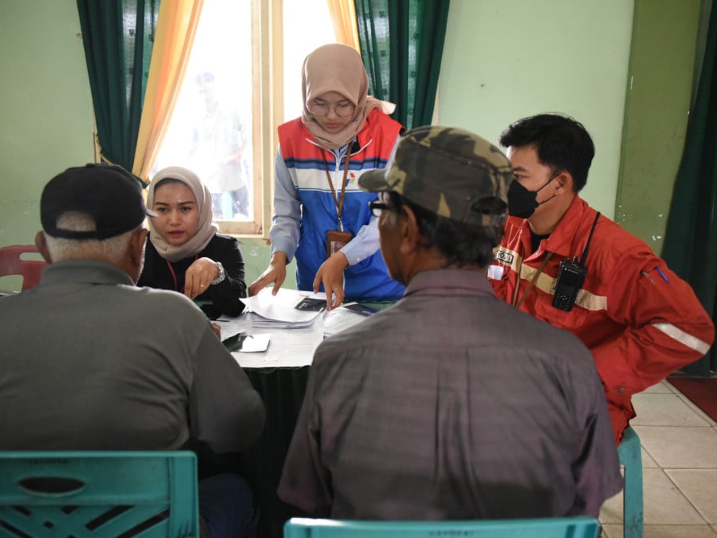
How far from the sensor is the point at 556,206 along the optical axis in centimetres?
160

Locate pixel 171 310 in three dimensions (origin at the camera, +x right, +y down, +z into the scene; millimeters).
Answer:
(-347, 78, 1035)

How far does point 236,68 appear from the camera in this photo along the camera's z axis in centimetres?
373

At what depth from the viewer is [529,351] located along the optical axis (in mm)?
842

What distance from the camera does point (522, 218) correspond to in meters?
1.68

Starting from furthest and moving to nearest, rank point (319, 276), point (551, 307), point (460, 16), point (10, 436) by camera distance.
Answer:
point (460, 16)
point (319, 276)
point (551, 307)
point (10, 436)

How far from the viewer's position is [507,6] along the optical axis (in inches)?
135

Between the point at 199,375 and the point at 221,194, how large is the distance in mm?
2994

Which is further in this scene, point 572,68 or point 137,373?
point 572,68

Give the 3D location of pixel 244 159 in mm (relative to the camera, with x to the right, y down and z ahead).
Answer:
(-791, -764, 3862)

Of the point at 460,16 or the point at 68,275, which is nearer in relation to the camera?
the point at 68,275

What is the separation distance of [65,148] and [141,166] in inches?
22.2

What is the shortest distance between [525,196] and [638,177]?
2.36 m

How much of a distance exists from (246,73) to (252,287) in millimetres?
2229

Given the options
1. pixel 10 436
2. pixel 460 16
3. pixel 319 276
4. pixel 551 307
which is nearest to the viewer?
pixel 10 436

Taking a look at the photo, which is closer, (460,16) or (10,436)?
(10,436)

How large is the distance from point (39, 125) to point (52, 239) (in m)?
3.21

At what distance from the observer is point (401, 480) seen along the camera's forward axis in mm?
846

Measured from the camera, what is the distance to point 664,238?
3513 mm

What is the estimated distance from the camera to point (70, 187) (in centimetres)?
108

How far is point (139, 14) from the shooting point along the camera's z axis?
3.47 meters

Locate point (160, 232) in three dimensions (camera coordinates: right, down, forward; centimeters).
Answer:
(-76, -14, 213)

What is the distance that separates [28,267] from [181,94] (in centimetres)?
176
